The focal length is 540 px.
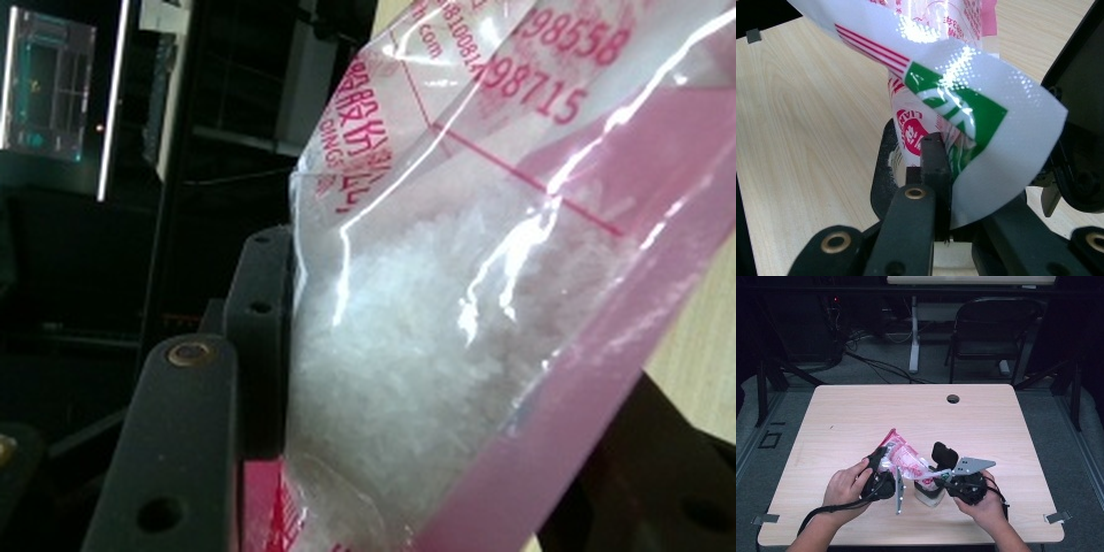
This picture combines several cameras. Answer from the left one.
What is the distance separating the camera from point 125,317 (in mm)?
1859

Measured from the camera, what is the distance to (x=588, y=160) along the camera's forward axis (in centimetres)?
6.6

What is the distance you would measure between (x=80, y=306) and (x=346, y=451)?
200.6cm

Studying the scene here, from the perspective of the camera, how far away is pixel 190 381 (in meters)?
0.071

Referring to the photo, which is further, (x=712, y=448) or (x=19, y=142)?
(x=19, y=142)

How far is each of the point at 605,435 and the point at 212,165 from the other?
1845 millimetres

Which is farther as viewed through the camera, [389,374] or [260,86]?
[260,86]

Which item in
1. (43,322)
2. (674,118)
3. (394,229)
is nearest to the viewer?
(674,118)

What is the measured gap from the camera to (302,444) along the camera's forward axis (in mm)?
79

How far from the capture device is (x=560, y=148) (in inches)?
2.71

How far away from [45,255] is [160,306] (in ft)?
2.343

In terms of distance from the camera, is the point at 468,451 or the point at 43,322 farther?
the point at 43,322

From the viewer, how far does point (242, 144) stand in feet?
5.401

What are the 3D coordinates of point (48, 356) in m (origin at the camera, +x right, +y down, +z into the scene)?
(-0.929, 0.235, 1.498)

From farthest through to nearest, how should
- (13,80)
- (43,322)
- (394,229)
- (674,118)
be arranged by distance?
(43,322) → (13,80) → (394,229) → (674,118)

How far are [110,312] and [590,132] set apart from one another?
2.016 m

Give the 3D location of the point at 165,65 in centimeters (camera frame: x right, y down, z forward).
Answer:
(-54.0, -56.0, 139.4)

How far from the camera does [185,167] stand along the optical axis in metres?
1.151

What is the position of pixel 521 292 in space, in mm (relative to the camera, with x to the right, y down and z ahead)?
(18, 2, 66)

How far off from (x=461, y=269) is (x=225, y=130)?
1650 millimetres

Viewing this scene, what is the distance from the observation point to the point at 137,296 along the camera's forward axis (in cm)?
183.5

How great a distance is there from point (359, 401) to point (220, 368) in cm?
2.0

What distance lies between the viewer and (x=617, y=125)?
0.211 ft
